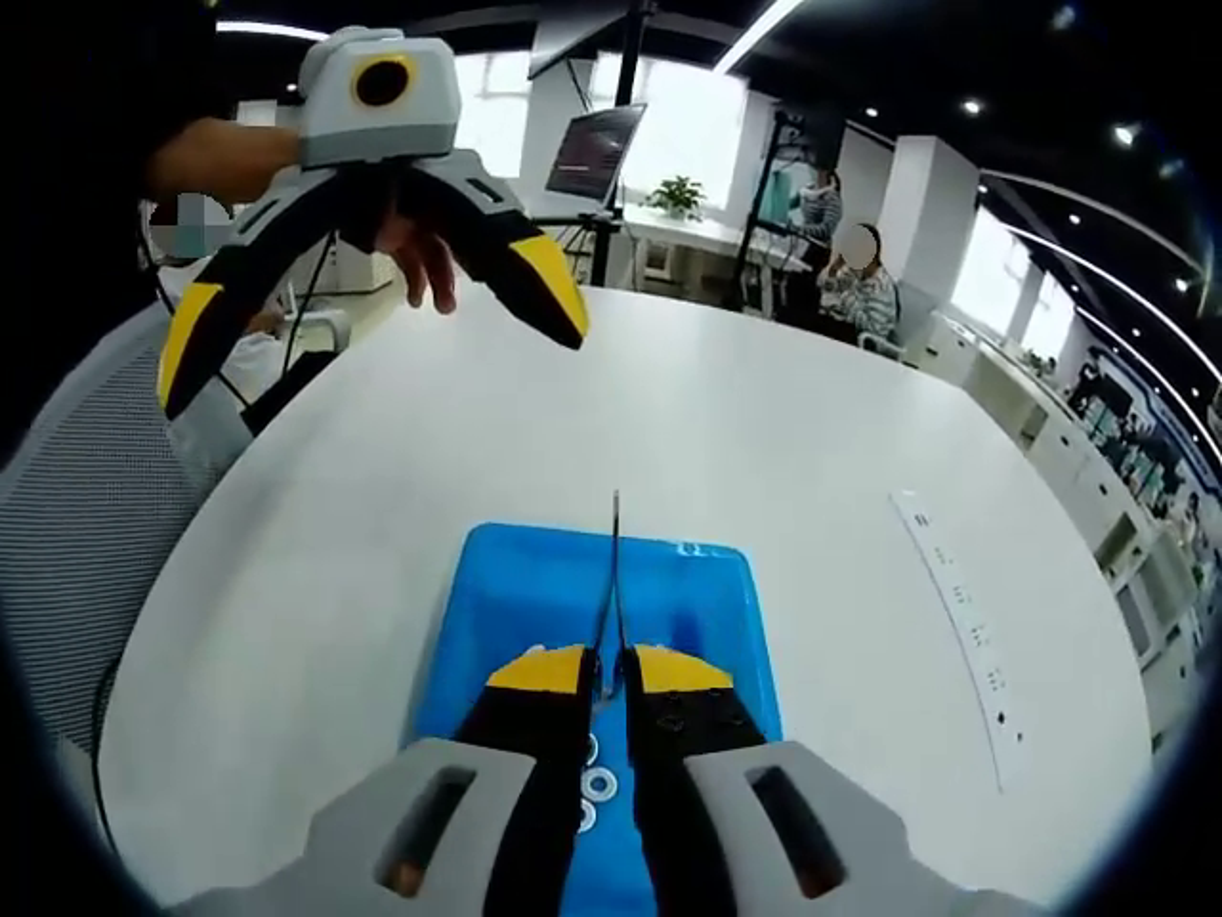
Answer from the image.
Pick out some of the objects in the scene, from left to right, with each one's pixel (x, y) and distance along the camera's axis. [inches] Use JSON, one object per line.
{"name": "white cabinet", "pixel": [346, 270], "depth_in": 98.5}
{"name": "blue plastic tray", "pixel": [516, 589], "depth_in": 7.1}
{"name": "black monitor", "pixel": [592, 151], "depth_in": 25.6}
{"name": "green potted plant", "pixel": [682, 197], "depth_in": 96.5}
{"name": "gray mesh chair", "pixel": [888, 346], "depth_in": 62.9}

